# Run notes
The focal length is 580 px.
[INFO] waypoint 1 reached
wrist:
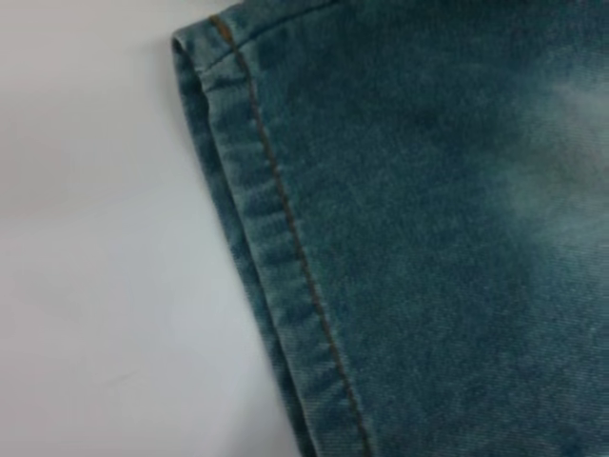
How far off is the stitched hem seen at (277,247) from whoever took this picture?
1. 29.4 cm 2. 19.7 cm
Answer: 2.
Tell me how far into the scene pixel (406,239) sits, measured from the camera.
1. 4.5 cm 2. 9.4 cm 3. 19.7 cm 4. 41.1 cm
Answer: 3.
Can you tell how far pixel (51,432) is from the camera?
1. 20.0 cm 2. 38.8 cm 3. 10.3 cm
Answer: 1.
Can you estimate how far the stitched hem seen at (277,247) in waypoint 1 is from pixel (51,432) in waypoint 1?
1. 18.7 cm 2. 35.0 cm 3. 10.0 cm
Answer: 3.
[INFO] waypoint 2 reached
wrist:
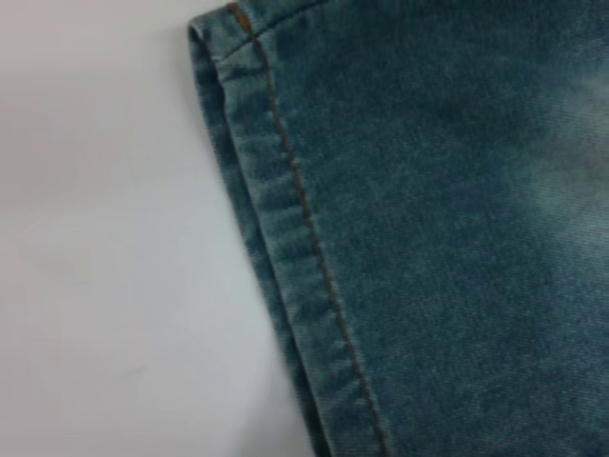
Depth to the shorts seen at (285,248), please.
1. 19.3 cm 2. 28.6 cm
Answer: 1.
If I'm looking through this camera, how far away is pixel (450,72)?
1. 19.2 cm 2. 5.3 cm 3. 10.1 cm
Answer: 1.
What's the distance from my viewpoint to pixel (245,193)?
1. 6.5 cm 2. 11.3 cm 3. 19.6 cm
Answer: 3.
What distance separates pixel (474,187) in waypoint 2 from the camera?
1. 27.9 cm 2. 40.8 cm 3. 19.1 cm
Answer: 3.
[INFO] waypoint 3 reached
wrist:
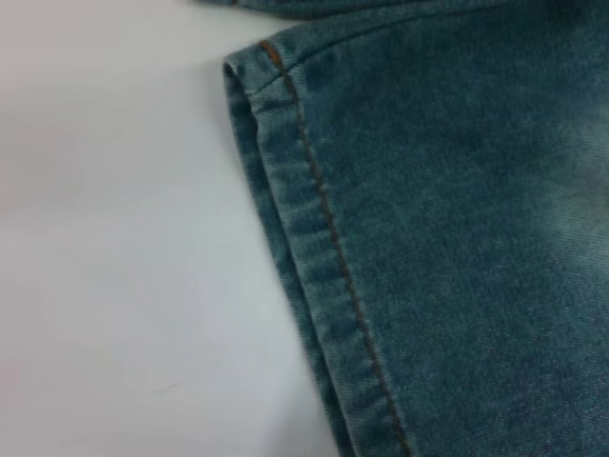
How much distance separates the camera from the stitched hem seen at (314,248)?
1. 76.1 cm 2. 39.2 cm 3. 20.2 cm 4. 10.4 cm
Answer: 3.
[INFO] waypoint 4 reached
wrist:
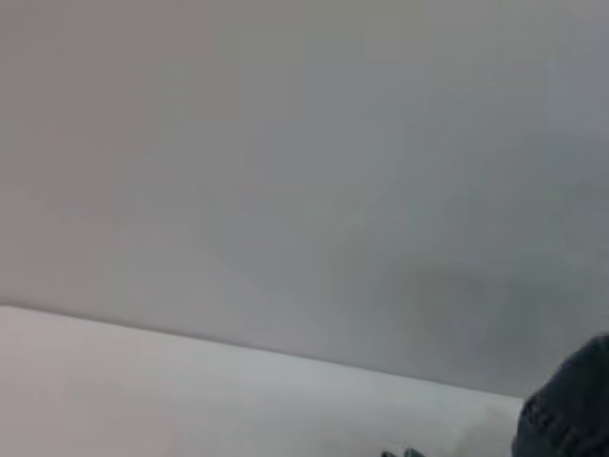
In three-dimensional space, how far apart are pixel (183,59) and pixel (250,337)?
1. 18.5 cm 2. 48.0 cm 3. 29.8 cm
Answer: 1.
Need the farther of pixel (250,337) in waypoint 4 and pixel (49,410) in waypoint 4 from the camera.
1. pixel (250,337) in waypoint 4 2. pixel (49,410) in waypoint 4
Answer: 1.
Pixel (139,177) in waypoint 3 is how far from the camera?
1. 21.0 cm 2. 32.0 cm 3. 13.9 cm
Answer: 1.
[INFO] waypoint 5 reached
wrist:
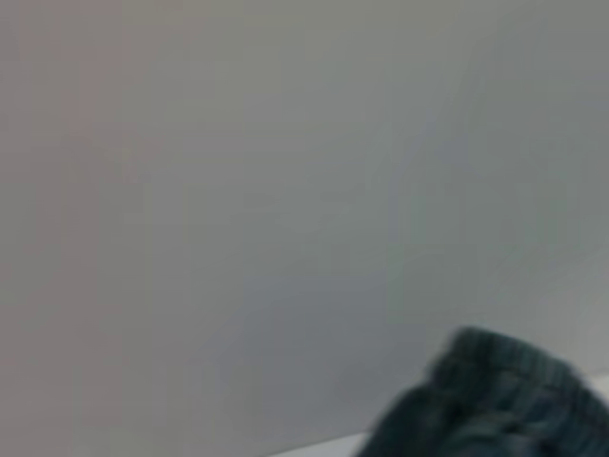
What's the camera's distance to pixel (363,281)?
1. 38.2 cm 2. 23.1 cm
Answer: 1.
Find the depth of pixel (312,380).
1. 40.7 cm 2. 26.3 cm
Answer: 1.
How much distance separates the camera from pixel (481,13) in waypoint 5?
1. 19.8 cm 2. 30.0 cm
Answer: 2.
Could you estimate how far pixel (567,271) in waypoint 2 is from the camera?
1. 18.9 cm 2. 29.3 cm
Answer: 1.
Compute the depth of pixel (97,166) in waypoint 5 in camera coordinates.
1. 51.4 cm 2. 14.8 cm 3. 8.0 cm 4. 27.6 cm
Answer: 4.
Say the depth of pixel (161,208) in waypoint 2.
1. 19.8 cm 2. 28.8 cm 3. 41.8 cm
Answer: 1.
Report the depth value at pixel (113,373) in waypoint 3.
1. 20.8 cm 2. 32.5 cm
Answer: 1.
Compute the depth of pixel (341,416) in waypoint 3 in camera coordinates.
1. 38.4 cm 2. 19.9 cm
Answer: 2.
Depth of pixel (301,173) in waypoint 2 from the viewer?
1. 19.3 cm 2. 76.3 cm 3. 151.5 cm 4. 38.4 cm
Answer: 1.
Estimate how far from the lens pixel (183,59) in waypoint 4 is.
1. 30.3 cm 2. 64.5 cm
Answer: 1.
